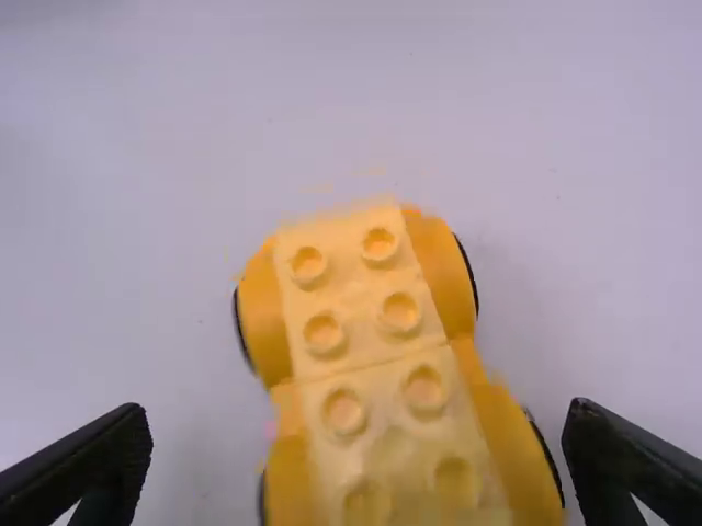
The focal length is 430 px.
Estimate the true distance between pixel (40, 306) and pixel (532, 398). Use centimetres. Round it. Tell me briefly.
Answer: The Euclidean distance from pixel (40, 306) to pixel (532, 398) measures 16 centimetres.
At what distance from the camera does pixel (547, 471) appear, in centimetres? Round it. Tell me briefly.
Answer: The camera sees pixel (547, 471) at a depth of 8 centimetres.
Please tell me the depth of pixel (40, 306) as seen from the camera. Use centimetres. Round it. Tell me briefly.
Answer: Pixel (40, 306) appears at a camera distance of 15 centimetres.
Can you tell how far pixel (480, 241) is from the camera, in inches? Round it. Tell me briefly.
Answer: Along the camera's viewing axis, pixel (480, 241) is 6 inches out.
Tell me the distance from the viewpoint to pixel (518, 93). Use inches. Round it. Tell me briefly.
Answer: The depth of pixel (518, 93) is 7 inches.
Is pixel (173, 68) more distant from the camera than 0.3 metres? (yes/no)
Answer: No
